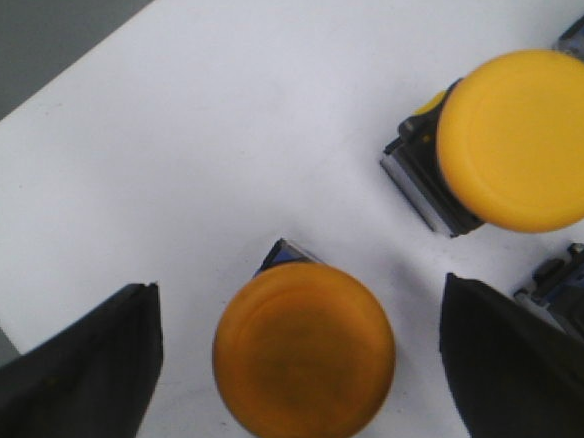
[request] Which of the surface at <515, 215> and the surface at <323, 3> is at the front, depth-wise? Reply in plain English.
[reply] I'd say the surface at <515, 215>.
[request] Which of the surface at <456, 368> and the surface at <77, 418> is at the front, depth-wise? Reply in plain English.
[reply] I'd say the surface at <77, 418>.
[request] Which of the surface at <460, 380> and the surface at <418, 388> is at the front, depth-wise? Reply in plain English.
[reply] I'd say the surface at <460, 380>.
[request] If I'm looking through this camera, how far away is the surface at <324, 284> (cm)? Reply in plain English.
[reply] The depth is 10.2 cm.
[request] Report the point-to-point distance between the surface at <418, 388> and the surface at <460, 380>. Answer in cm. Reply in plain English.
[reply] Roughly 6.9 cm.
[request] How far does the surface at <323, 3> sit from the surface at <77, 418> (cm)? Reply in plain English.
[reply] Approximately 15.4 cm.
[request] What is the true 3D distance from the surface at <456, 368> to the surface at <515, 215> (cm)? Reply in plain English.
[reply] 3.8 cm or so.
